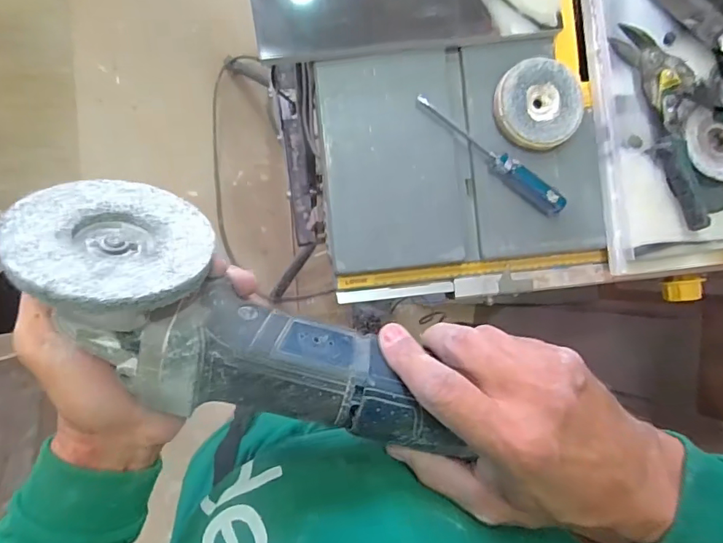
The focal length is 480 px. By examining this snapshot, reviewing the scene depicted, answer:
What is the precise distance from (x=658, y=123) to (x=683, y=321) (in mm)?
567

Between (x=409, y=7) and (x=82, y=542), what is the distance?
57.2cm

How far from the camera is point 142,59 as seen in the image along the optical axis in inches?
52.15

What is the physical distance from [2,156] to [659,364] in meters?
1.576

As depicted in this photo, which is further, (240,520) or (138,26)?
(138,26)

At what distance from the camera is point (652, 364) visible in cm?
104.4

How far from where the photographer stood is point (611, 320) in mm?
1112

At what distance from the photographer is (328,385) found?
263 mm

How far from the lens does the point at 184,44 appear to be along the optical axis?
1.330 metres

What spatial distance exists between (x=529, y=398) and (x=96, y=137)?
143.0 cm

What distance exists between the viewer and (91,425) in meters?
0.256

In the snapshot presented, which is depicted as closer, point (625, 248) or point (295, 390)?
point (295, 390)

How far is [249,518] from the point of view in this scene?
0.291m

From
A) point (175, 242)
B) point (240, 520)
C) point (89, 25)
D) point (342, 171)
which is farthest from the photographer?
point (89, 25)

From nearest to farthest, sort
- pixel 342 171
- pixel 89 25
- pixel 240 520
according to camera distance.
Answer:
pixel 240 520 < pixel 342 171 < pixel 89 25

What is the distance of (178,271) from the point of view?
23.1 centimetres

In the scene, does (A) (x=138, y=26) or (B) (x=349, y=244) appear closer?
(B) (x=349, y=244)

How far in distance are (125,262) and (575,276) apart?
53.2 cm

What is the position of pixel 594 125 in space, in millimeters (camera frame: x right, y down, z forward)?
(275, -173, 595)

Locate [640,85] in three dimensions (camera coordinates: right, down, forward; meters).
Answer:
(0.311, -0.209, 0.564)

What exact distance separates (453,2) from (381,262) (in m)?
0.304

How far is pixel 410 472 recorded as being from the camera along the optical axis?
299 millimetres

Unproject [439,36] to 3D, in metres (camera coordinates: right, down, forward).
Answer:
(0.088, -0.269, 0.560)
